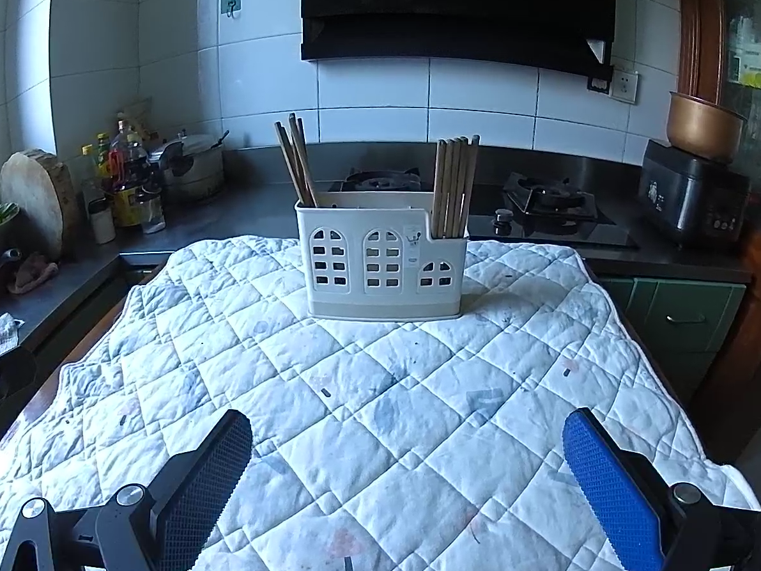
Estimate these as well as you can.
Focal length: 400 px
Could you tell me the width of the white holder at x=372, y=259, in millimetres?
189 mm or so.

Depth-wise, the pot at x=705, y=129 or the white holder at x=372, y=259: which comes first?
That's the white holder.

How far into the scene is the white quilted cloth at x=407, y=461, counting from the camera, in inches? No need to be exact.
12 in, roughly.

